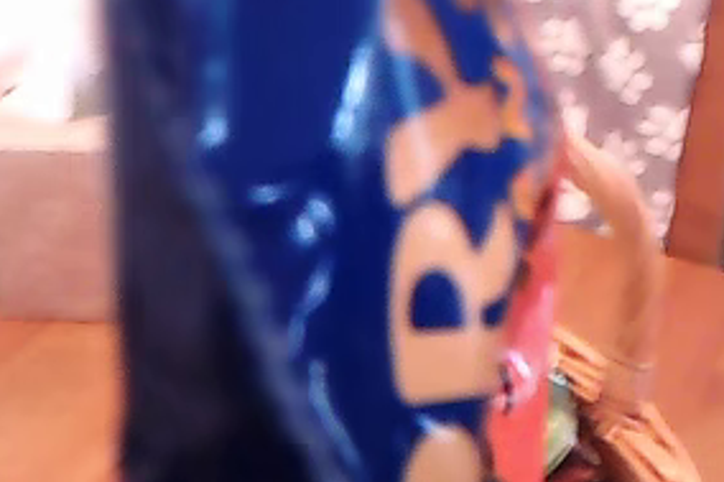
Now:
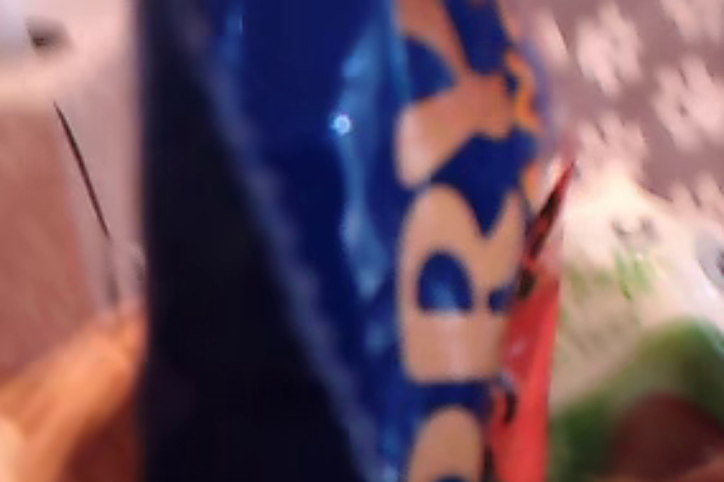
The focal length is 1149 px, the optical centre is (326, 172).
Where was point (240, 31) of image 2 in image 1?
moved
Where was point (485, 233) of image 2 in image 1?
moved
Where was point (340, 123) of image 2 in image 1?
moved
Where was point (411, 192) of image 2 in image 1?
moved
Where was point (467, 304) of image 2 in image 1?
moved
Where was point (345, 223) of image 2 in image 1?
moved
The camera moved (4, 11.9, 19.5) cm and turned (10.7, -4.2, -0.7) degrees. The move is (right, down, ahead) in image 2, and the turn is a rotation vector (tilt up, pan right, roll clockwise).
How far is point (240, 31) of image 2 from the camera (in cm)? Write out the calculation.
Match in image 1: it moved, so can't triangulate
Depth by eye ≈ 6.8 cm
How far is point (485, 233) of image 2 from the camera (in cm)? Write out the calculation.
Match in image 1: it moved, so can't triangulate
Depth by eye ≈ 8.8 cm
